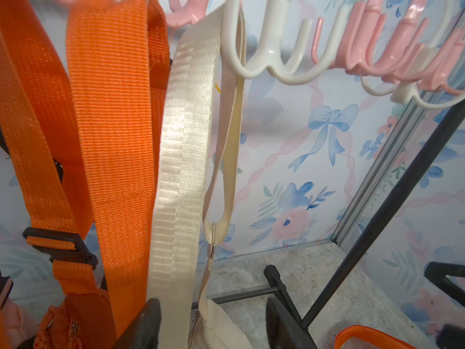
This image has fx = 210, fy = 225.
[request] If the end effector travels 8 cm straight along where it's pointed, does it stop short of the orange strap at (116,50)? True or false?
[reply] false
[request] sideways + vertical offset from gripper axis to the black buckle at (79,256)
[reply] 0.121 m left and 0.047 m down
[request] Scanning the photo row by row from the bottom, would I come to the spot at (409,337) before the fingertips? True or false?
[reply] true
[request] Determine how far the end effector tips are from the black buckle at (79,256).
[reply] 0.152 m
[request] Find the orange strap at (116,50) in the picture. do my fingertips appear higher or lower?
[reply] lower
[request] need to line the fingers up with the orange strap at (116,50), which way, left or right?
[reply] left
